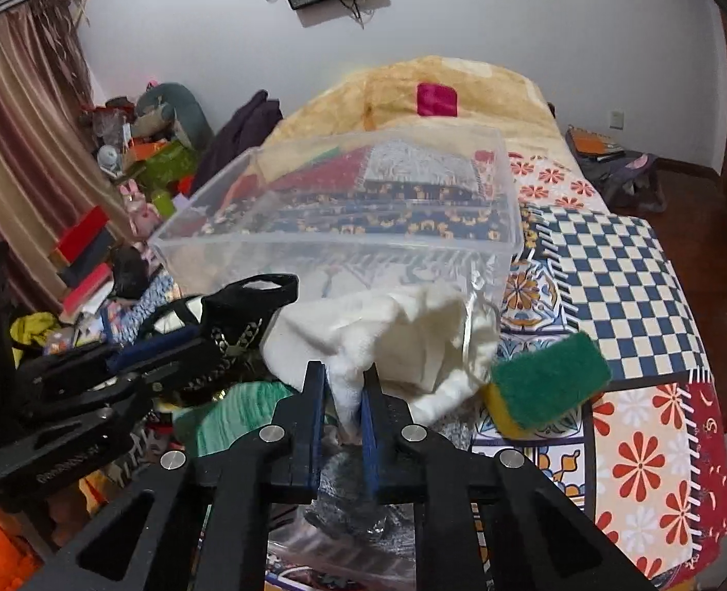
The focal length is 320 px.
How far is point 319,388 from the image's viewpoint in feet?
0.32

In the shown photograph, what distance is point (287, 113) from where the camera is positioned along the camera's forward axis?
4.700 ft

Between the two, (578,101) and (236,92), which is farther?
(236,92)

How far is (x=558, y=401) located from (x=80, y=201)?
2115mm

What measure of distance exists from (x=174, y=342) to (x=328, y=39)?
152.8cm

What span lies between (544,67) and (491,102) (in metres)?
0.94

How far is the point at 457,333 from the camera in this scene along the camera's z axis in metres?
0.12

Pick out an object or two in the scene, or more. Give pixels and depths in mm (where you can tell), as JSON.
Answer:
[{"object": "green-and-yellow sponge", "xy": [547, 382], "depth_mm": 124}, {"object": "bin", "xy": [346, 222], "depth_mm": 295}, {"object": "patterned patchwork cover", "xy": [619, 274]}, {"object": "white cloth", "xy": [398, 325], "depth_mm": 108}]

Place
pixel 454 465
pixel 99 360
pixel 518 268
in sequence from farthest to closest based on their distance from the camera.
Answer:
pixel 518 268, pixel 99 360, pixel 454 465

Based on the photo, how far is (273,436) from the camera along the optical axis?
0.246 feet

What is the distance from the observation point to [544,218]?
245 mm

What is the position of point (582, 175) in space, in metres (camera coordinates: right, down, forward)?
(0.383, -0.204, 0.425)

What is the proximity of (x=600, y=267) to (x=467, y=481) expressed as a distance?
21.7cm

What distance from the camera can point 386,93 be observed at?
582 millimetres

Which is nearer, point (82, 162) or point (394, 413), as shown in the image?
point (394, 413)

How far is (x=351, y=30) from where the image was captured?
1.05m

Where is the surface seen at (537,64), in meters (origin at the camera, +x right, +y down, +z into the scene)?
(0.800, -1.015, 0.974)

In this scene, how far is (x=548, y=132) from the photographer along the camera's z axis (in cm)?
50.0
